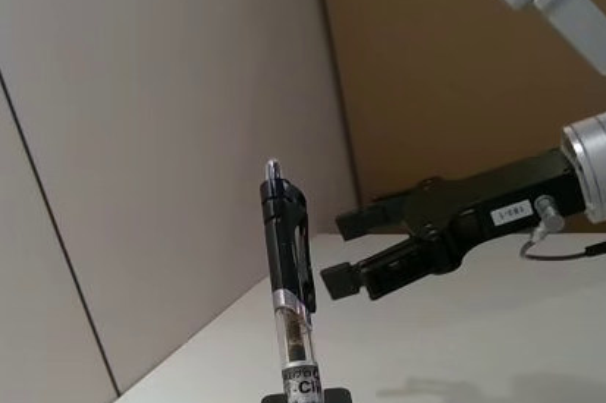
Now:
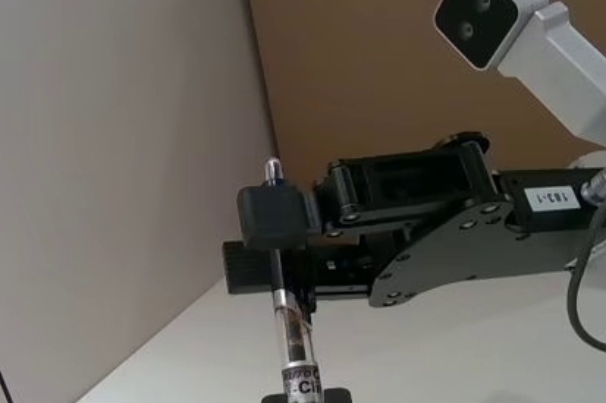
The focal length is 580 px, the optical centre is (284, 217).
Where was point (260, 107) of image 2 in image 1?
[331, 88]
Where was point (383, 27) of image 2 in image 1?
[455, 6]
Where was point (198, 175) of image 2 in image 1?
[272, 154]
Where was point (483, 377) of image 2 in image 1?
[548, 352]
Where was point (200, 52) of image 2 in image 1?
[274, 35]
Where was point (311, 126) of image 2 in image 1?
[382, 107]
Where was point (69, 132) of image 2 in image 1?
[155, 115]
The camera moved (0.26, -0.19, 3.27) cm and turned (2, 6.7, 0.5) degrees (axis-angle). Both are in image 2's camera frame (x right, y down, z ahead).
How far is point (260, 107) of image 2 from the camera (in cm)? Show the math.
Match in image 1: (331, 88)
Lens distortion: small
With the camera's turn undone = (331, 88) rotated by (-2, -6.7, -0.5) degrees = (262, 109)
Parallax in x = 262 - 260 = 2 px, too small to triangulate
Depth ~ 96.0 cm
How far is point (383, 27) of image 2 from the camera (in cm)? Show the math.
Match in image 1: (455, 6)
Lens distortion: small
With the camera's turn undone = (455, 6) rotated by (-2, -6.7, -0.5) degrees = (380, 33)
Parallax in y = 33 - 27 = 6 px, too small to triangulate
Depth ~ 79.5 cm
